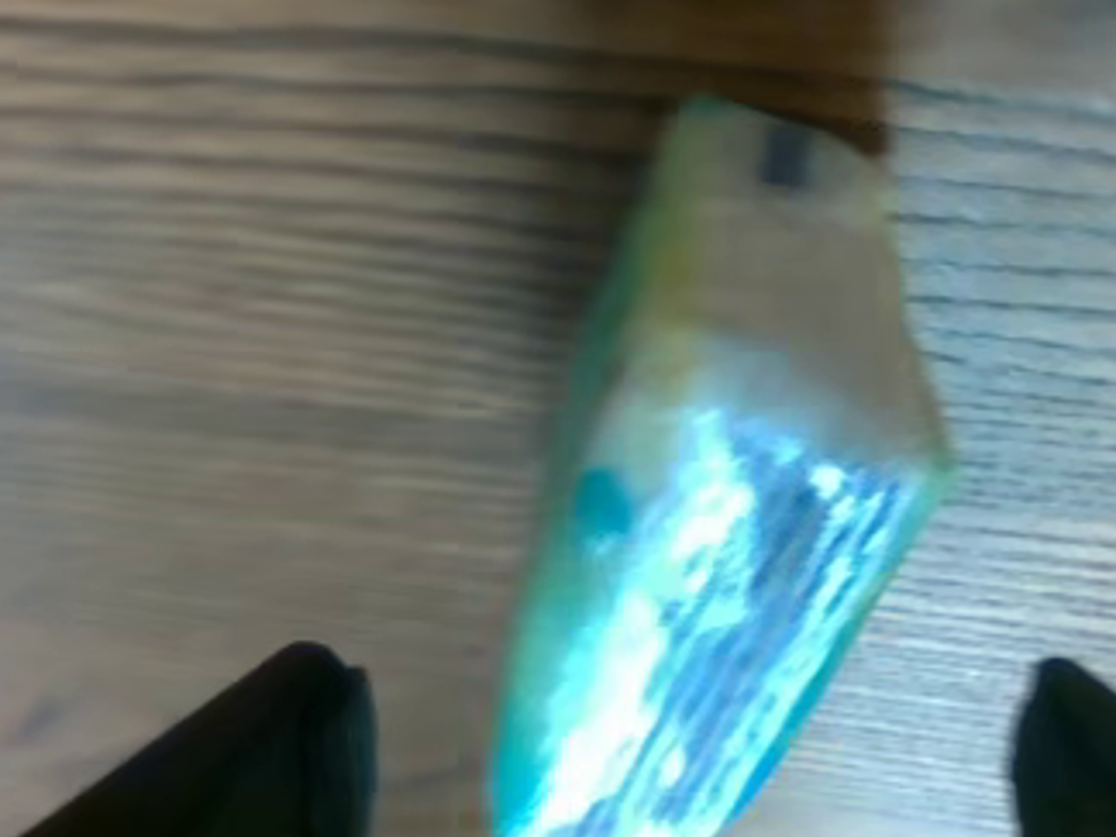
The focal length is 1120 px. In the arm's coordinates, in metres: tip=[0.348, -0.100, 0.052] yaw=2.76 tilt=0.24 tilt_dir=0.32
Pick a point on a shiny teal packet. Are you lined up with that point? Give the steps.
Shiny teal packet: at (714, 501)
Going straight down, the gripper lands at: (683, 658)
Error right in the image ≈ 0.002 m
Error up in the image ≈ 0.016 m
Image right, in the arm's axes = (cos(yaw), sin(yaw)) = (cos(2.76), sin(2.76)) = (-0.928, 0.372)
Image up, in the arm's axes = (-sin(yaw), cos(yaw)) = (-0.372, -0.928)
Move = error right × image right + error up × image up = 0.002 × (-0.928, 0.372) + 0.016 × (-0.372, -0.928) = (-0.008, -0.014) m
New position = tip + move = (0.348, -0.100) + (-0.008, -0.014) = (0.340, -0.114) m
Length of the move = √((-0.008)² + (-0.014)²) = 0.016 m
Lined up (within 0.02 m)? 0.016 < 0.02, so yes
